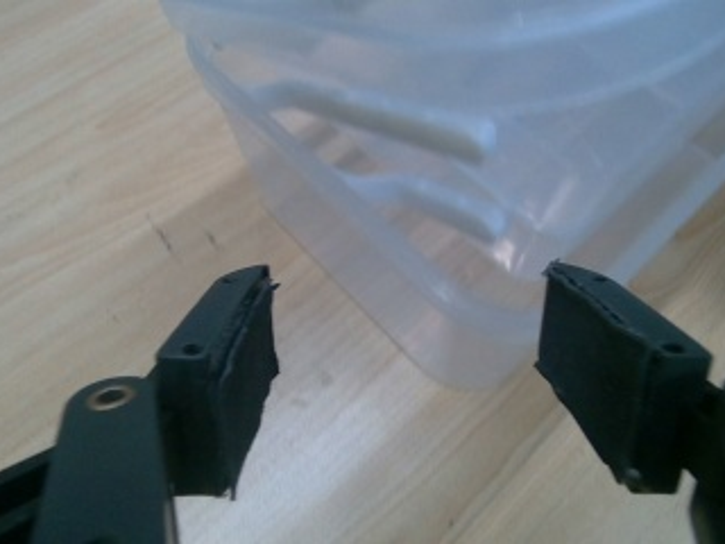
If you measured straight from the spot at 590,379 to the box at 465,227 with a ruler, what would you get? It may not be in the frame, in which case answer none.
0.182 m
